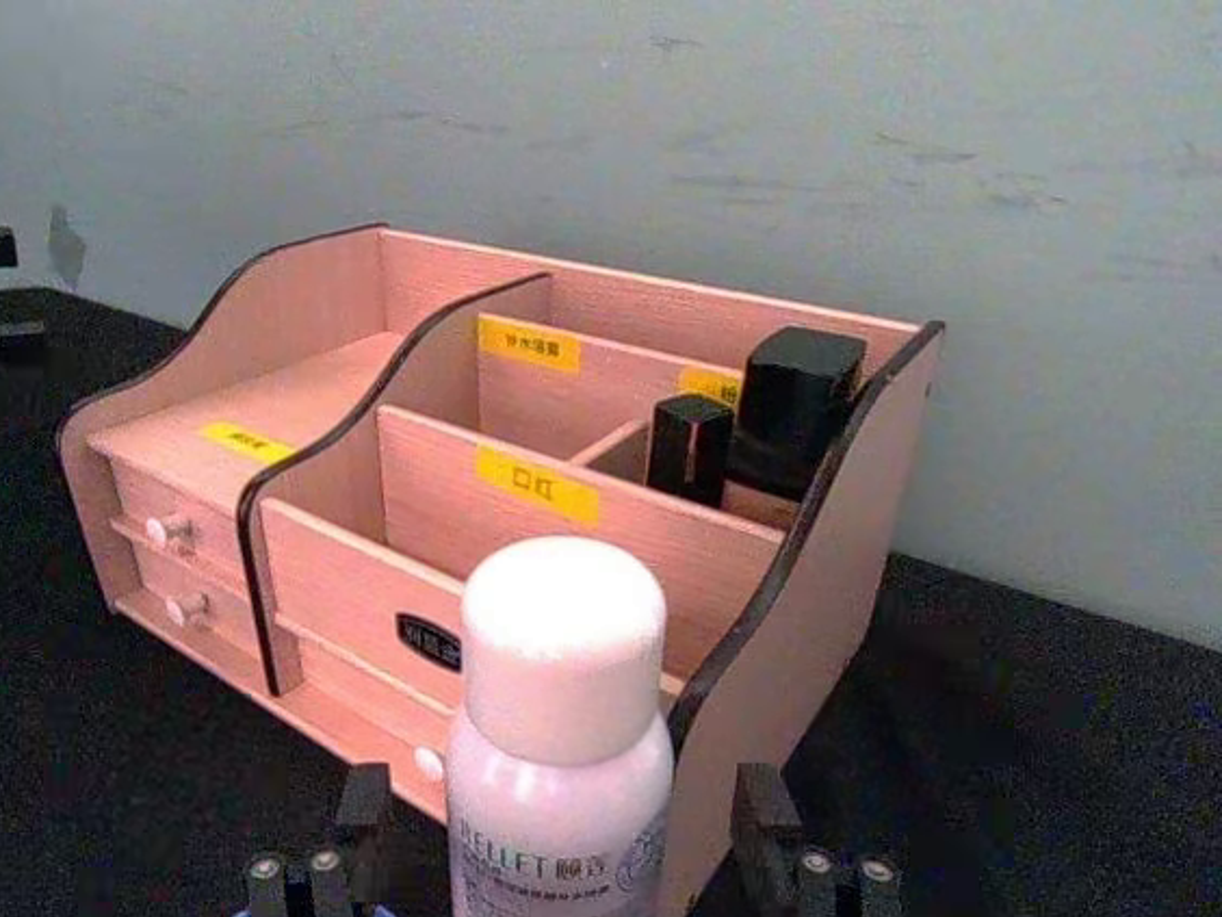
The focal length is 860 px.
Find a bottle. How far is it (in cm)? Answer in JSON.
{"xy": [560, 753], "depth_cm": 14.3}
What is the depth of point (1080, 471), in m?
0.375
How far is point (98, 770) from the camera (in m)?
0.302
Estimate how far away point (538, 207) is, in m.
0.479
